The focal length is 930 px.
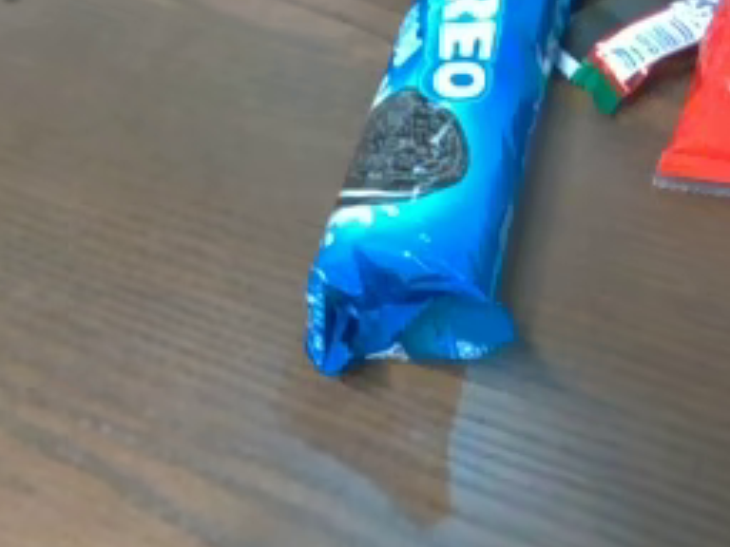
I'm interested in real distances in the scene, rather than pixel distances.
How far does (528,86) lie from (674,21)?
0.076 m

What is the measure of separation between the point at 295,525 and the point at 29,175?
13.4 centimetres

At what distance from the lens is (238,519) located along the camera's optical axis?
0.677 feet

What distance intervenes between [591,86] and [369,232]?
12.6 centimetres

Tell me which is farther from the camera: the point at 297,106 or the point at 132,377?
the point at 297,106

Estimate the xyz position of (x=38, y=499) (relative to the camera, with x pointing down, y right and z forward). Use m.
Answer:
(0.052, -0.076, 0.204)

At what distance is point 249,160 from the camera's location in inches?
10.92

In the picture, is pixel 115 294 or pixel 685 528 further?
pixel 115 294

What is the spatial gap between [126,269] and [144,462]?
6.0 centimetres

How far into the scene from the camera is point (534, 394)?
9.31 inches

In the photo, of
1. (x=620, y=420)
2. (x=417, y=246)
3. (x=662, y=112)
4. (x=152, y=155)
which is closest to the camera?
(x=417, y=246)

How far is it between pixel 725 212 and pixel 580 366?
74mm

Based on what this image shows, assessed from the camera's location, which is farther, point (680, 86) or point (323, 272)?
point (680, 86)

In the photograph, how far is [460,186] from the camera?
0.717 feet

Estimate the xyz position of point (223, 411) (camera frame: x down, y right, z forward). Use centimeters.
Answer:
(3.4, -3.5, 22.4)

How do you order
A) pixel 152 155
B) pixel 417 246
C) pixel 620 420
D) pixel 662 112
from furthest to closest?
1. pixel 662 112
2. pixel 152 155
3. pixel 620 420
4. pixel 417 246

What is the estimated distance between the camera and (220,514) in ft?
0.679

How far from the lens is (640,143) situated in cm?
29.7

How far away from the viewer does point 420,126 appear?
0.230m

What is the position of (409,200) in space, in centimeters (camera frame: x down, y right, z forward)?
(-1.6, 0.9, 21.3)

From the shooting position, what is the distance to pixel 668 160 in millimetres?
278

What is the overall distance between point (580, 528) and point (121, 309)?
12.6cm

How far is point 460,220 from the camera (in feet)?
0.700
